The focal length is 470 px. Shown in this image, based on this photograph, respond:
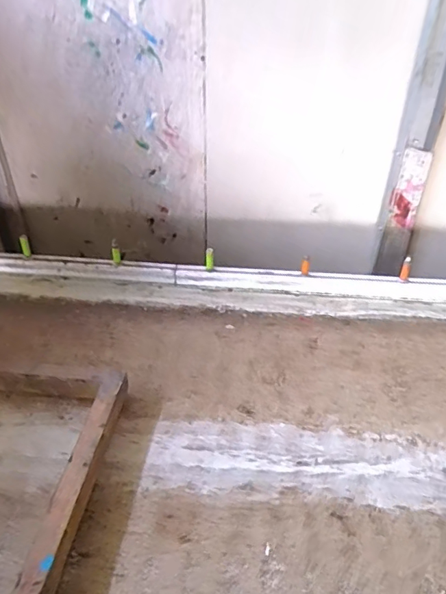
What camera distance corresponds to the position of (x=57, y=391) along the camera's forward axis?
0.69 metres

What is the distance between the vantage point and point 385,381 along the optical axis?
0.75 meters

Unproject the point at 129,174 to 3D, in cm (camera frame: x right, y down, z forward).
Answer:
(-24.7, -31.6, 129.2)

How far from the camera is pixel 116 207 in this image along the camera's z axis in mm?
1354

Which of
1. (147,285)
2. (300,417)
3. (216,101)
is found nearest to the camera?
(300,417)

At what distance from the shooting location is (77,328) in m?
0.84

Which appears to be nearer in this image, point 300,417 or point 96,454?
point 96,454

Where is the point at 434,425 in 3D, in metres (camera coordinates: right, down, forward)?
(0.302, 0.185, 0.670)

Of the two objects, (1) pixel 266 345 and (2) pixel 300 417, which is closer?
(2) pixel 300 417

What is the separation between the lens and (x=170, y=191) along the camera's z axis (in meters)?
1.30

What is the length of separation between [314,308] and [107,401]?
44.9 cm

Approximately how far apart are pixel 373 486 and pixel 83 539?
0.36 m

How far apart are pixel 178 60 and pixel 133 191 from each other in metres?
0.33

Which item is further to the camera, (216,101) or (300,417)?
(216,101)

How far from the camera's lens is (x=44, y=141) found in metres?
1.28

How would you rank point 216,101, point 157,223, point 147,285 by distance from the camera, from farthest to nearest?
point 157,223 > point 216,101 > point 147,285

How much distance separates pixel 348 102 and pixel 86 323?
79.2 cm

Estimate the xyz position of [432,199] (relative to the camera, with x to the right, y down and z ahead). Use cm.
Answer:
(52.3, -23.7, 124.1)

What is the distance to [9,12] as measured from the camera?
3.693 ft

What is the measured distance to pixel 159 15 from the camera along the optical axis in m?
1.10

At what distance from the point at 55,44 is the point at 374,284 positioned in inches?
35.40

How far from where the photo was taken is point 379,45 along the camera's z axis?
43.01 inches

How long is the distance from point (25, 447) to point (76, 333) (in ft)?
0.83
